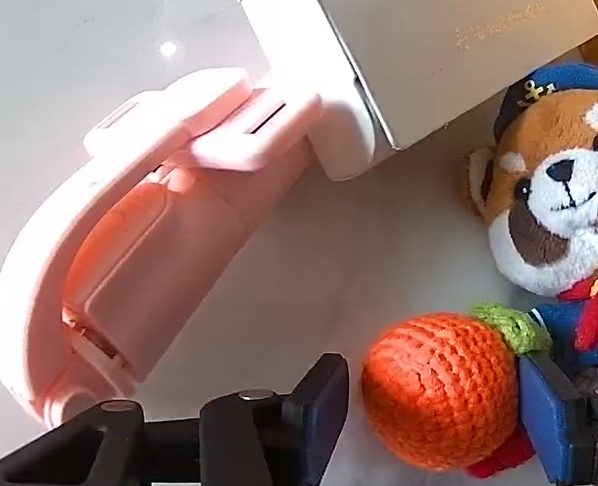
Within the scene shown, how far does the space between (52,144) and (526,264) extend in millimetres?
147

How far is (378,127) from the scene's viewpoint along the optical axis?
0.15 metres

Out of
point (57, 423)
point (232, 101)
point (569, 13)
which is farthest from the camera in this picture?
point (569, 13)

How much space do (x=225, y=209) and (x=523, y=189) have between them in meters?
0.09

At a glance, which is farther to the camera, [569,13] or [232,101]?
[569,13]

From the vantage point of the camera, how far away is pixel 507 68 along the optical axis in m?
0.18

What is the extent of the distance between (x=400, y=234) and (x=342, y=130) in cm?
5.5

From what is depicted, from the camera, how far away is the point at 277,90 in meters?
0.15

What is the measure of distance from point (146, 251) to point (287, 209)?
0.06 metres

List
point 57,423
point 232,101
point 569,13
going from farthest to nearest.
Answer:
point 569,13, point 232,101, point 57,423

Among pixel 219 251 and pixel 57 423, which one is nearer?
pixel 57 423

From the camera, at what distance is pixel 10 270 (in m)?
0.12

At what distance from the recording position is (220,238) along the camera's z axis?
154mm

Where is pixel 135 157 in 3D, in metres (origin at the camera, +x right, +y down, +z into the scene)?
(-0.037, -0.018, 0.137)

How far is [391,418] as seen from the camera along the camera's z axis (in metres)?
0.14

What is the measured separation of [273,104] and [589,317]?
0.326 ft

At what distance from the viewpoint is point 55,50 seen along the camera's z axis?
191 millimetres

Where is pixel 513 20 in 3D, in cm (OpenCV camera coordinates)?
(6.9, -7.4, 19.0)

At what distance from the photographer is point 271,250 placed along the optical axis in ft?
0.61

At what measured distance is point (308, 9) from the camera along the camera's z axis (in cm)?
14.5

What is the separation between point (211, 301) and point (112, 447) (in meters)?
0.09

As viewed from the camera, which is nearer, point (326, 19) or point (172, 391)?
point (326, 19)

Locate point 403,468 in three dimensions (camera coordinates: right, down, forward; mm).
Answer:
(28, 65, 172)
